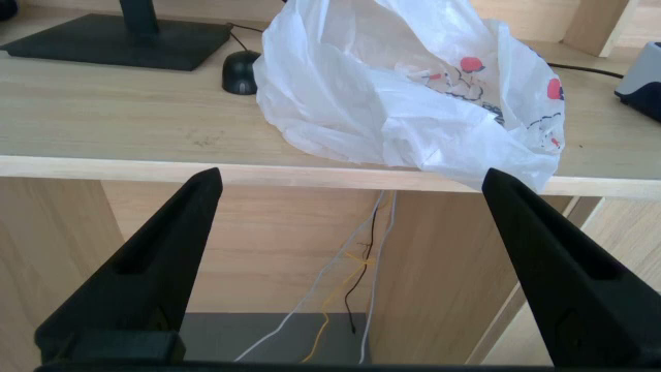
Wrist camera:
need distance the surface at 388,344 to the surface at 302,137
77.9 centimetres
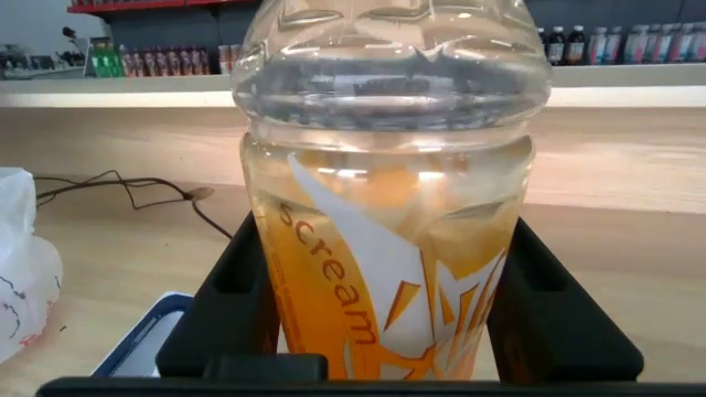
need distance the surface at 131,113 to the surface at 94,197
15.3 centimetres
